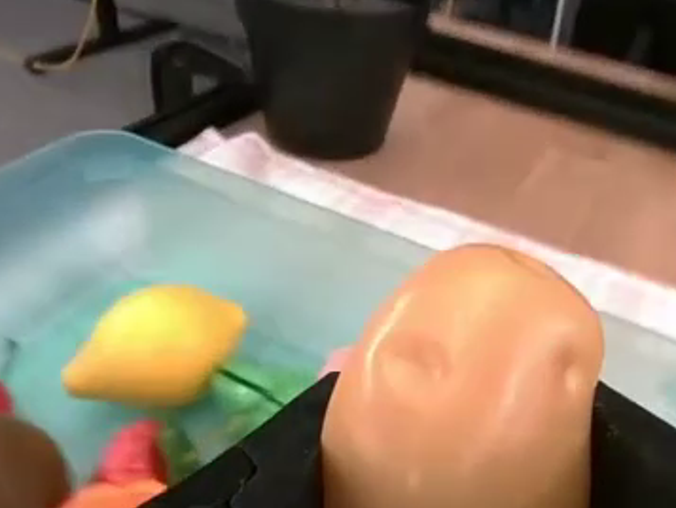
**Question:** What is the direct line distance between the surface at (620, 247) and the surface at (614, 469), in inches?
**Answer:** Roughly 12.1 inches.

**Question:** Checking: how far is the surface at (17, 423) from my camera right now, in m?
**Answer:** It's about 0.178 metres away.

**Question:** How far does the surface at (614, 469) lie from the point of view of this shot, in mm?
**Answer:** That's 73 millimetres.

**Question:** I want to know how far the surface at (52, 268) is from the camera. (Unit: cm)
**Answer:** It's about 27.4 centimetres away.

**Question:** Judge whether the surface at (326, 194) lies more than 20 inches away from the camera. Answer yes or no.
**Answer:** no

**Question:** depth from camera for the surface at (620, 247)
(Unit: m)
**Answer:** The surface at (620, 247) sits about 0.349 metres away.

